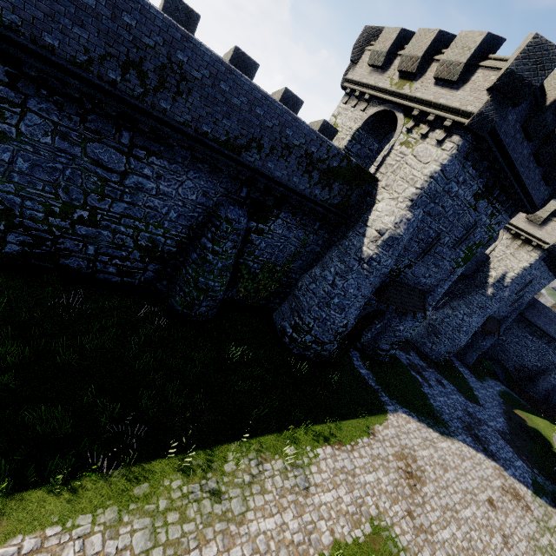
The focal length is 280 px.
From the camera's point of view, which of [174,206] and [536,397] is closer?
[174,206]

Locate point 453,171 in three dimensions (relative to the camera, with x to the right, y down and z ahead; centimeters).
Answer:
(815, -496, 1295)

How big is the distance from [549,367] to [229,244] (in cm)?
4648

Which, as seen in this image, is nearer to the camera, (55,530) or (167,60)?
(55,530)

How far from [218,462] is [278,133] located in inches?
486

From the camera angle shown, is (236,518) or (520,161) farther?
(520,161)

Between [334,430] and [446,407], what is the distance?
14.1 m

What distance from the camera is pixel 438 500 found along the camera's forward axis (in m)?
13.1

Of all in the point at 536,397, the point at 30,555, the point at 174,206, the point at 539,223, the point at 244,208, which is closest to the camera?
the point at 30,555

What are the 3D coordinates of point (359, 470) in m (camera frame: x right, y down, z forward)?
(3.50, 8.30, 11.99)

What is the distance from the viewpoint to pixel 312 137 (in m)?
12.0

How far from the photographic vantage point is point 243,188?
503 inches

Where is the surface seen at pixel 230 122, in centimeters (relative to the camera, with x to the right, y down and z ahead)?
(-176, -581, 1035)

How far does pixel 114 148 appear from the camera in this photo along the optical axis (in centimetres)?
991

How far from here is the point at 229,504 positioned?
847cm

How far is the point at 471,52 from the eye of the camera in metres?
11.5

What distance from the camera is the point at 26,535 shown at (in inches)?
235

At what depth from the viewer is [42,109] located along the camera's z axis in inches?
336

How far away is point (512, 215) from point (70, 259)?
24.4 m

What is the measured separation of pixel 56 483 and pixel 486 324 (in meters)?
34.8

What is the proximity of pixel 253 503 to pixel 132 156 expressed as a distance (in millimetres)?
12604

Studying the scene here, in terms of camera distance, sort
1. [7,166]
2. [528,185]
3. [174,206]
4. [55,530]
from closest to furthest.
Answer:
[55,530] → [7,166] → [174,206] → [528,185]

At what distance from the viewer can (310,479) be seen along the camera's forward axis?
10.5 meters
